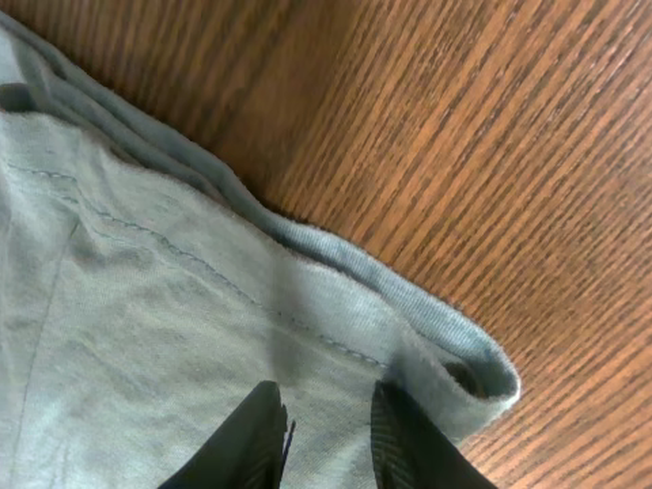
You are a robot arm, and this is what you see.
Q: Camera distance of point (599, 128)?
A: 65 mm
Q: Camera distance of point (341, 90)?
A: 78 mm
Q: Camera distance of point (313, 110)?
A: 81 mm
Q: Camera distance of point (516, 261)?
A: 76 mm
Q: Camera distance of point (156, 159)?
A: 95 mm
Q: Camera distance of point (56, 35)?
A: 97 mm
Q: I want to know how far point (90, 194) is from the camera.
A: 105 mm
